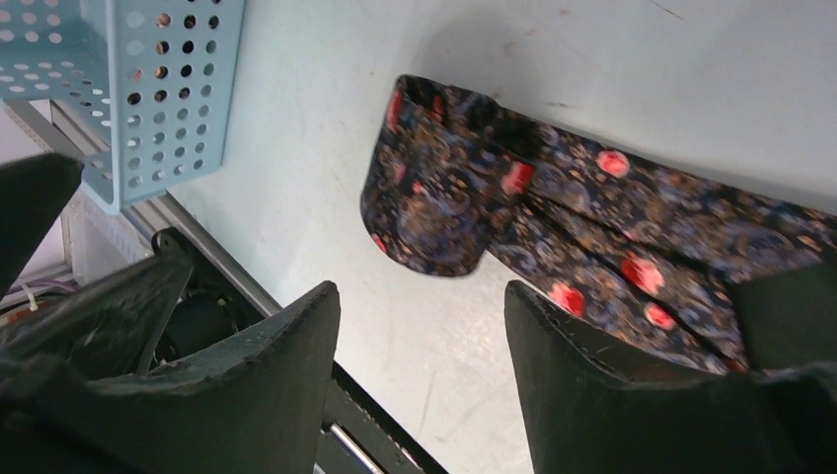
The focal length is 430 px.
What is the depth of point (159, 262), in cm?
12.6
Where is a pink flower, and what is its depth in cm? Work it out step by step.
Position in the image: (611, 160)
Opposite edges: (598, 154), (628, 169)
Span in pixels = sqrt((628 - 598)**2 + (169 - 154)**2) = 34 px
Real span ~ 1.4 cm
Depth = focal length * real span / span in pixels = 430 * 1.4 / 34 = 17.7 cm
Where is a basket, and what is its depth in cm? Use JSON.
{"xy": [129, 58], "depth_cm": 22.4}
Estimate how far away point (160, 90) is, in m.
0.256
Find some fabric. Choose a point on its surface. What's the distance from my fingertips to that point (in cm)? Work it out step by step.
Where the fingertips would meet: at (420, 288), depth ~ 14.9 cm
Fabric: at (629, 236), depth ~ 18.9 cm
Ahead = object depth - fingertip depth = 18.9 - 14.9 = 4.0 cm
Right of the fingertips ~ 9.3 cm
Down from the fingertips ~ -1.8 cm
Total distance = sqrt(ahead**2 + right**2 + down**2) = sqrt(4.0**2 + 9.3**2 + (-1.8)**2) = 10.3 cm
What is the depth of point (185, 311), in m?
0.357
